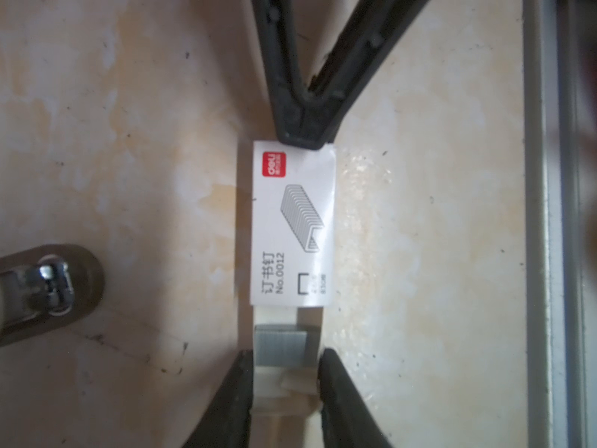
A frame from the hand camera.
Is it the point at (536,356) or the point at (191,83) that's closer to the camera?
point at (191,83)
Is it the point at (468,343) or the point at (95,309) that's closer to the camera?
point at (95,309)
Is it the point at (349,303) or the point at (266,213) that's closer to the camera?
point at (266,213)
